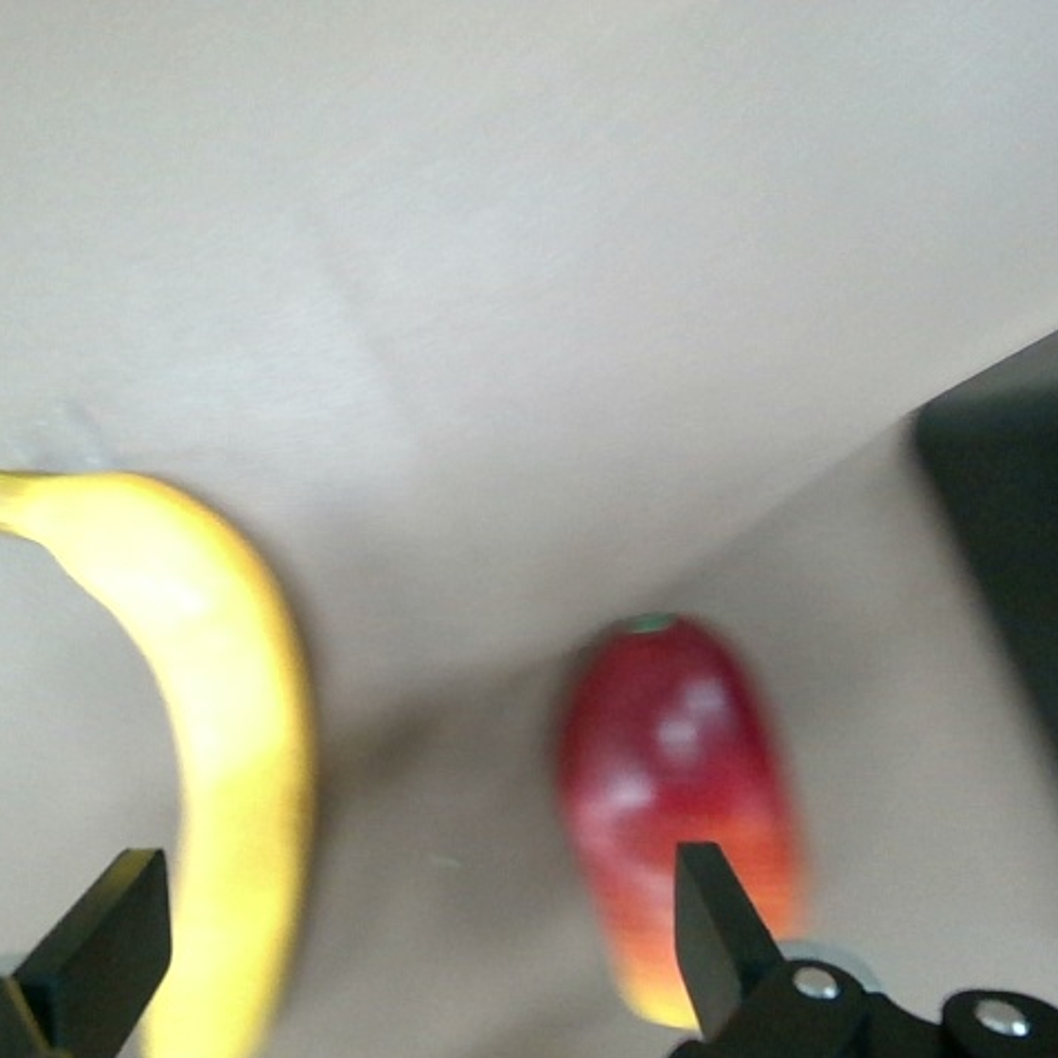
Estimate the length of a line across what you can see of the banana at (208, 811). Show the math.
Real span ≈ 16.3 cm
Edge pixels: (90, 475), (276, 1003)
Span in the image = √((276 − 90)² + (1003 − 475)²) = 560 px
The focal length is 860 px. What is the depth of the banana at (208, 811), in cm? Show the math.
Distance = focal length × real span / span in the image = 860 × 16.3 / 560 = 25.0 cm
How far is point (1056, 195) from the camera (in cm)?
27.4
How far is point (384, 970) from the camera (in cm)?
27.8
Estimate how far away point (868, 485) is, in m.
0.28
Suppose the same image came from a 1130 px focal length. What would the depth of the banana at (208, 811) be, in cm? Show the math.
Distance = focal length × real span / span in the image = 1130 × 16.3 / 560 = 32.9 cm
